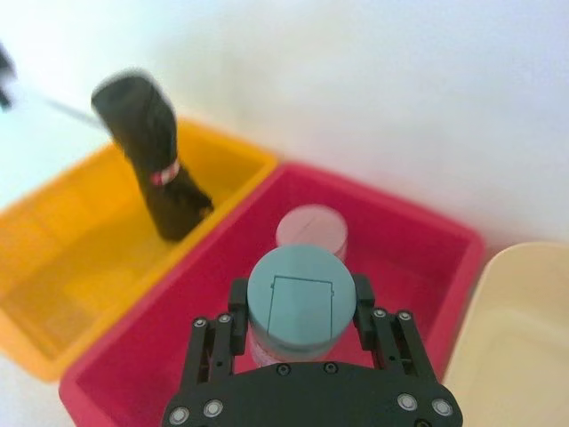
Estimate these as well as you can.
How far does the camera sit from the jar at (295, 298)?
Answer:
Approximately 15 centimetres.
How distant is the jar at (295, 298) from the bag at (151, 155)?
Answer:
Approximately 18 centimetres.
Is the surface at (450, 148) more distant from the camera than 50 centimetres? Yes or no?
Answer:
No.
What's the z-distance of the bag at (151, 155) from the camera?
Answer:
Approximately 27 centimetres.
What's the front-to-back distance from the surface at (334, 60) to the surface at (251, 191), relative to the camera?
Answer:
Approximately 5 centimetres.
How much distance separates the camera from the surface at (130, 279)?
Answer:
Approximately 33 centimetres.
